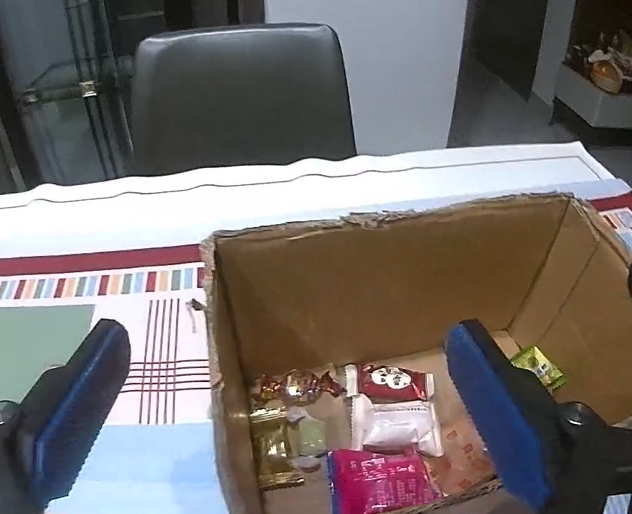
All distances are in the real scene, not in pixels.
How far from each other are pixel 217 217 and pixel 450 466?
1.103 ft

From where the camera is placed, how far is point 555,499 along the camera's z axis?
0.159 feet

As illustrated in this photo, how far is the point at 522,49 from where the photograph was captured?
2.369 m

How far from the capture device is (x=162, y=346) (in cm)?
33.7

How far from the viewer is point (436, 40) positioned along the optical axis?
3.679ft

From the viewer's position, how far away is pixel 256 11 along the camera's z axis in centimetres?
100.3

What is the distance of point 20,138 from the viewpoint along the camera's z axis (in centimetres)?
122.1

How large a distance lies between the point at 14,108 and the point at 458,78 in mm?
1461

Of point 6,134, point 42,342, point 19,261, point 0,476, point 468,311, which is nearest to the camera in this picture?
point 0,476

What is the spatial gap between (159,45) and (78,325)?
519 millimetres

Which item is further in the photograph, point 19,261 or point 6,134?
point 6,134

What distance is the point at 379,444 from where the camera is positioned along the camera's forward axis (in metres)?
0.257

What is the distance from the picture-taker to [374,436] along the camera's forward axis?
0.845 feet

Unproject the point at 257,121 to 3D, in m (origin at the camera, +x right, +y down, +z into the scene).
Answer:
(-0.099, -0.229, 0.710)

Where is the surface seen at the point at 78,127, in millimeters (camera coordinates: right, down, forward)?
(-804, -423, 1269)

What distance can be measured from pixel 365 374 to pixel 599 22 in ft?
8.262

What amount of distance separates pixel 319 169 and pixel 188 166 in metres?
0.308

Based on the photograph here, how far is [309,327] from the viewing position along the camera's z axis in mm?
273

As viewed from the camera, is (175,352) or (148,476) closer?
(148,476)

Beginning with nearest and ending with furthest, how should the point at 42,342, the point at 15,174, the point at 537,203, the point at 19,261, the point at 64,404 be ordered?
the point at 64,404 < the point at 537,203 < the point at 42,342 < the point at 19,261 < the point at 15,174

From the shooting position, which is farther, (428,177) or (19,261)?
(428,177)

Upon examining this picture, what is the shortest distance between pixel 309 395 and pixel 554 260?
0.192m

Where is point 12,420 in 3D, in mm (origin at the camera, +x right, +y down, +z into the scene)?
(-57, 33, 64)
